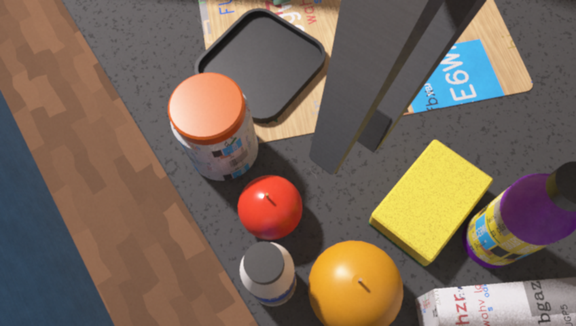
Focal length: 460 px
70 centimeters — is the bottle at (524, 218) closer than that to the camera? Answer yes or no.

yes

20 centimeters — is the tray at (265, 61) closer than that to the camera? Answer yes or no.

no

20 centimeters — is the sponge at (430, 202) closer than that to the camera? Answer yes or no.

no

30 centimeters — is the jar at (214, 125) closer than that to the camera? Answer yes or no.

no

